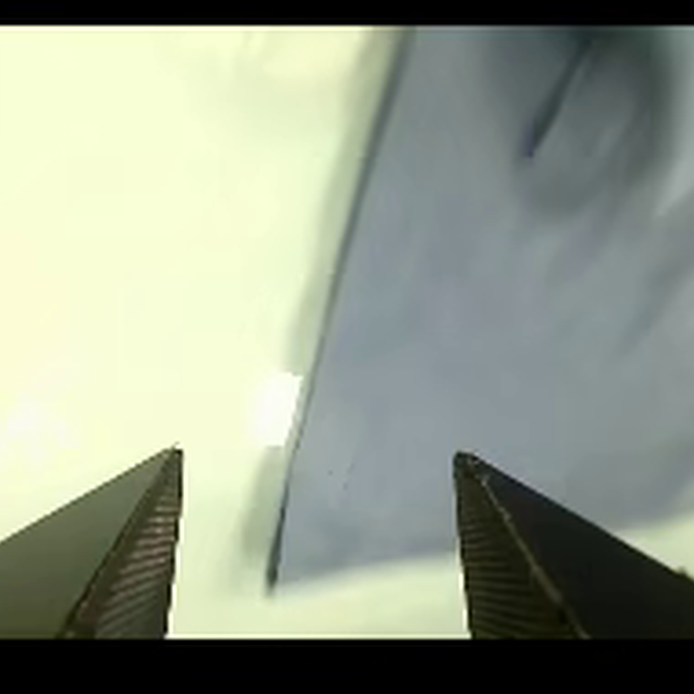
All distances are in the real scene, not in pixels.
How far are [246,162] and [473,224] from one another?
67 mm

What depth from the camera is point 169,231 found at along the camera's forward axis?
8.48 inches

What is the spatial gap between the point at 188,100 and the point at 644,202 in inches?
5.56

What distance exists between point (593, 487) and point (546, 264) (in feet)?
0.370

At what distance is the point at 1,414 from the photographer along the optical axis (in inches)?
8.86

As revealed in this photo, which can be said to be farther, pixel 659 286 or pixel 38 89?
pixel 659 286

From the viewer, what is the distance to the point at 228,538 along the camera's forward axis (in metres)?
0.279

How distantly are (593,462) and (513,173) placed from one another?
5.30 inches

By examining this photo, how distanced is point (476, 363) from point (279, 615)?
0.382 ft

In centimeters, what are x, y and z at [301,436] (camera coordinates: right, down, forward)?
(-1.4, 2.7, 26.3)

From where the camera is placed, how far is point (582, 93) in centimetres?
23.4

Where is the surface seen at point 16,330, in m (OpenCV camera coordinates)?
(-0.081, -0.004, 0.214)

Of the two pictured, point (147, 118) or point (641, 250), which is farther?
point (641, 250)

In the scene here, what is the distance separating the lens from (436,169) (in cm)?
22.9

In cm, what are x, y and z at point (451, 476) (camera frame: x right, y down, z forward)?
(3.5, 4.4, 29.9)

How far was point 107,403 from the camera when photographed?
0.235 m

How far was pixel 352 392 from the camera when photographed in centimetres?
26.0

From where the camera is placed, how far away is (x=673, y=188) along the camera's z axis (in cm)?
26.4

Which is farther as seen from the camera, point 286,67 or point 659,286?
point 659,286

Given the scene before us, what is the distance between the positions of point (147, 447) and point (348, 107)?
0.109 metres

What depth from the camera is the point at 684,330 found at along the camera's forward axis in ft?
0.997
